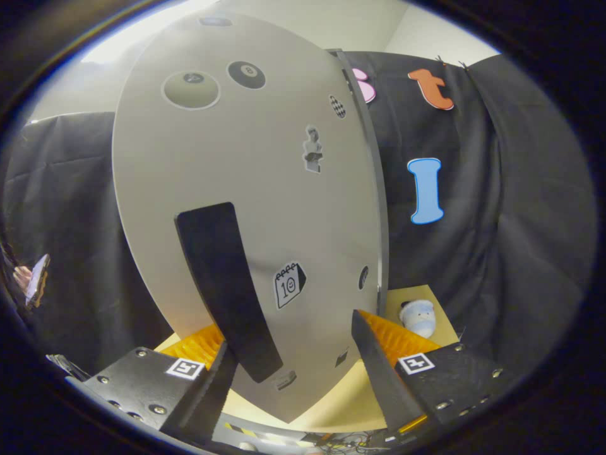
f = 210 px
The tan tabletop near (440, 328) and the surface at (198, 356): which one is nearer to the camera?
the surface at (198, 356)
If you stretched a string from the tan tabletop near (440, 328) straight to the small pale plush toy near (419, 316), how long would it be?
approx. 0.126 metres
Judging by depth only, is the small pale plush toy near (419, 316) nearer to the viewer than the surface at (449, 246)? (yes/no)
yes
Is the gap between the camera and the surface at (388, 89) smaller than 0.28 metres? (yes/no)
no
